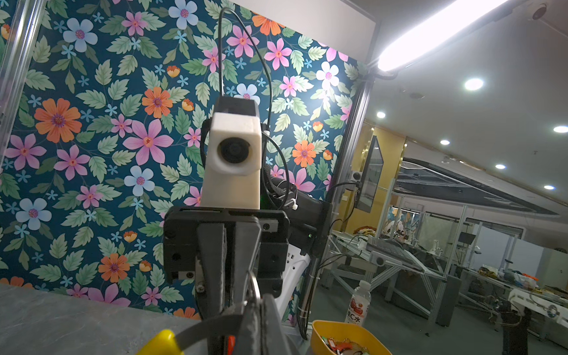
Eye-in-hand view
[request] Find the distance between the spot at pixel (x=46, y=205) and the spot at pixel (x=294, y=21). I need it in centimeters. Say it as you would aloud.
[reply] One hundred two centimetres.
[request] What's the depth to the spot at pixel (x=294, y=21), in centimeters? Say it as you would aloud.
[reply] Eighty-eight centimetres.
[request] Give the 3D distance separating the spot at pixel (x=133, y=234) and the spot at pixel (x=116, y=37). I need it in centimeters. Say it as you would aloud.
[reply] Fifty-six centimetres.
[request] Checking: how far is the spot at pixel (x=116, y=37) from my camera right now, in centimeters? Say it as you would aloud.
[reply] Sixty-two centimetres.
